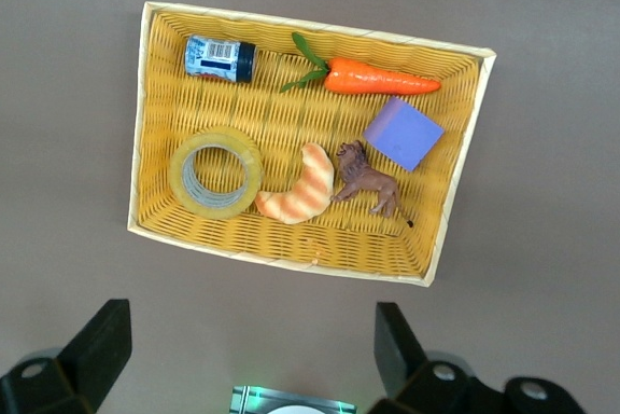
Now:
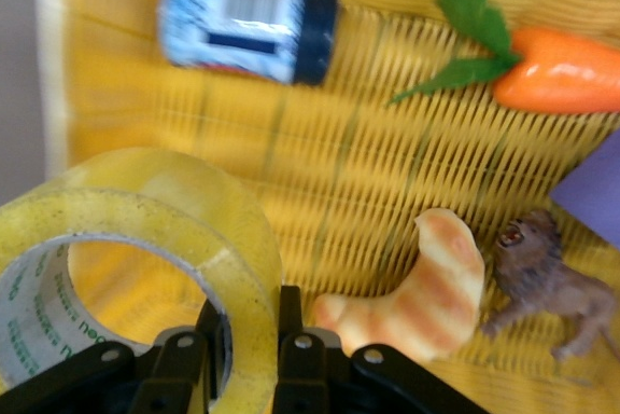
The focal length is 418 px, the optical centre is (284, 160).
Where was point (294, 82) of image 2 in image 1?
[237, 81]
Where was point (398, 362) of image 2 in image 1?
on the gripper
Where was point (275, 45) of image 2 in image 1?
[230, 66]
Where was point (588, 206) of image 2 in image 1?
[370, 134]
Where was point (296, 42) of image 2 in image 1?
[237, 64]
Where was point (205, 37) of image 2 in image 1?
[201, 62]
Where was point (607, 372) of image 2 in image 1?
[403, 227]
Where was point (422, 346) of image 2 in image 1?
[304, 206]
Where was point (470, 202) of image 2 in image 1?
[328, 140]
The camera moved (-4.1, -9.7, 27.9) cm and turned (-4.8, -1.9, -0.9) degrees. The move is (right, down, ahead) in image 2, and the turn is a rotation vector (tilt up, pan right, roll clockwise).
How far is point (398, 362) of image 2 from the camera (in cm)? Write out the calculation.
Match in image 1: it moves with the camera, so can't triangulate
Estimated depth ≈ 10.7 cm
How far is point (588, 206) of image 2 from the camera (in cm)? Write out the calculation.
Match in image 1: (370, 134)
Lens distortion: small
Corrected for the turn = (370, 134) rotated by (4.8, 1.9, 0.9) degrees = (386, 100)
Parallax in x = 386 − 588 = -202 px
Pixels from centre = 386 − 284 = 102 px
Depth = (focal length × move right − pixels from centre × move ahead) ÷ parallax = (418 × (-4.1) − 102 × 27.9) ÷ (-202) = (-1713.8 − 2845.8) ÷ (-202) = -4559.6 ÷ (-202) = 22.6 cm
